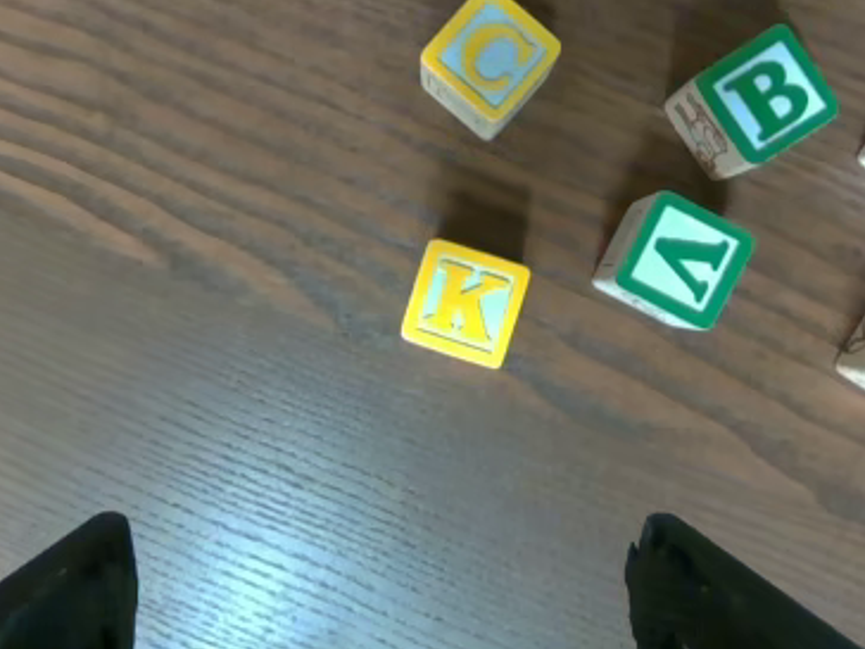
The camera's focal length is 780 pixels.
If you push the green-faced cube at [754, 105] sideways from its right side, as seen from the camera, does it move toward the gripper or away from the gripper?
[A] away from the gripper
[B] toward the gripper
[B] toward the gripper
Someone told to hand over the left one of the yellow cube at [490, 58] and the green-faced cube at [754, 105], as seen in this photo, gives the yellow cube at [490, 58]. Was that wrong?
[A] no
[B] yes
[A] no
